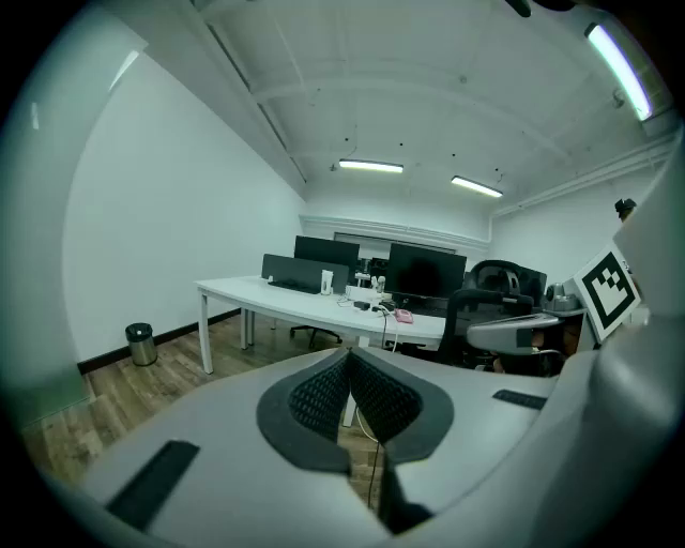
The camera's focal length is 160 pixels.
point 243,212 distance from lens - 2.02 metres.
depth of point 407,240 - 3.85 metres.
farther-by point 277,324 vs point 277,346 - 0.53 metres.
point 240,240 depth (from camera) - 2.05 metres.
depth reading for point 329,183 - 3.97 metres.
